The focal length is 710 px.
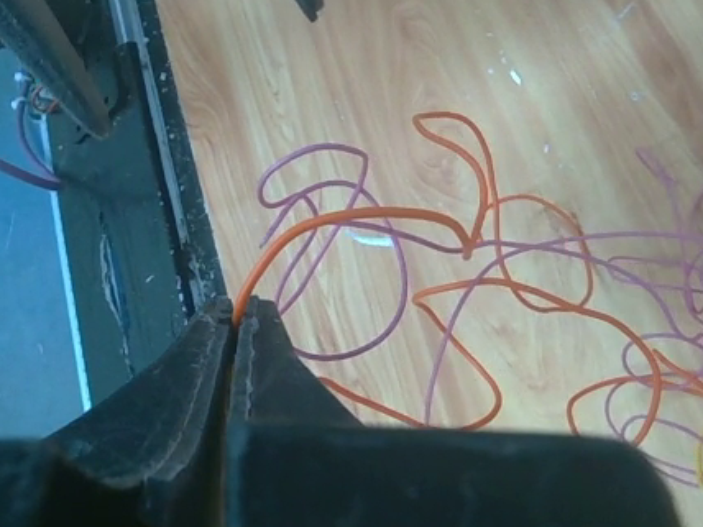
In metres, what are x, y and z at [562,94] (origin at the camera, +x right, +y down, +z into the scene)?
(0.091, -0.075, 0.321)

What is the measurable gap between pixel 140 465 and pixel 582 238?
27.4 centimetres

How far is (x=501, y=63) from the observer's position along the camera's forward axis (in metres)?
0.339

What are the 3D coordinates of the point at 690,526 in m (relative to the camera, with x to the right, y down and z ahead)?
(0.123, 0.096, 0.281)

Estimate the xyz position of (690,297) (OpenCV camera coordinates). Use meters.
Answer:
(0.127, 0.013, 0.286)

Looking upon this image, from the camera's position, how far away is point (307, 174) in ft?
1.331

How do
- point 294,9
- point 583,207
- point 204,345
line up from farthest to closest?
point 294,9 > point 583,207 > point 204,345

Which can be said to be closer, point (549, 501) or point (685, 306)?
point (549, 501)

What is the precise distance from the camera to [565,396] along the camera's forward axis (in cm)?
31.1

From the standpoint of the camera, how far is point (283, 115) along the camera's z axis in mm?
422

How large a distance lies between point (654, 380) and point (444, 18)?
0.639 ft

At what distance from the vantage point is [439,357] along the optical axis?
0.347 metres

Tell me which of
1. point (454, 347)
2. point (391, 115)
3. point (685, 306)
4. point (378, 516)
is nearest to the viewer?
point (378, 516)

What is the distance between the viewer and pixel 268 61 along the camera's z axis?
1.422 feet

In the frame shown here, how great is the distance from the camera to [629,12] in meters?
0.307

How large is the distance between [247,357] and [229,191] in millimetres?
349

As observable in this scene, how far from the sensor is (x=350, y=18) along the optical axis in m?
0.396

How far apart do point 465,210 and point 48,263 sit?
37.6 cm

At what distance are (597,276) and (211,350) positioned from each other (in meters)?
0.233

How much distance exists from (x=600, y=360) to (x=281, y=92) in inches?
9.28

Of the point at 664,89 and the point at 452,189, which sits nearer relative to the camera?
the point at 664,89

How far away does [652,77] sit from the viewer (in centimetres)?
30.0

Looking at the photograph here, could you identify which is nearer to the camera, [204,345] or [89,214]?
[204,345]
